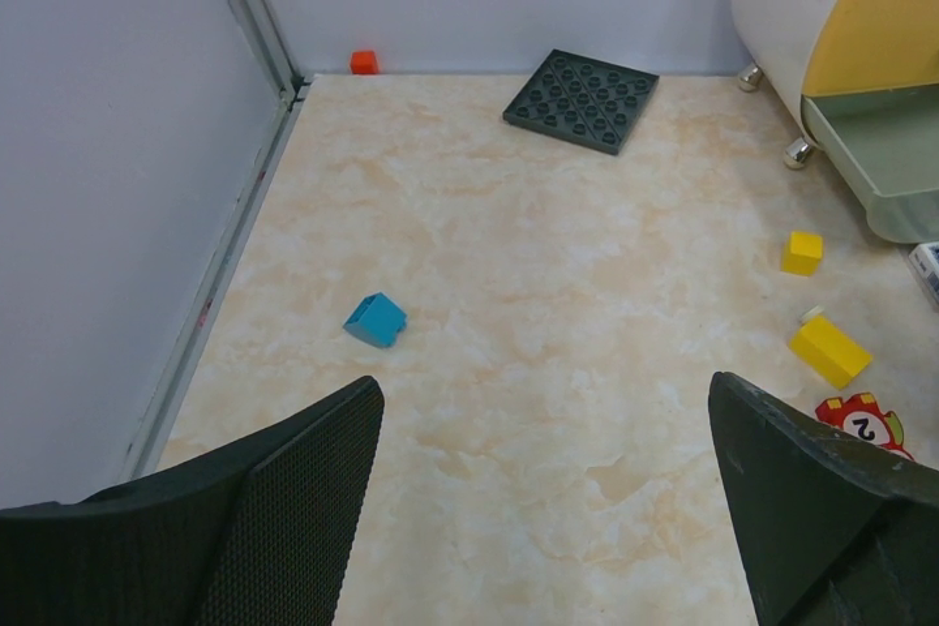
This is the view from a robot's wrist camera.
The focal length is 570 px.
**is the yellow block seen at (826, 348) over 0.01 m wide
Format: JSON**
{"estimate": true}

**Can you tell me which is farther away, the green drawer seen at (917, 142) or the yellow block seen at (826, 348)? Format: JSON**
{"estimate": "green drawer"}

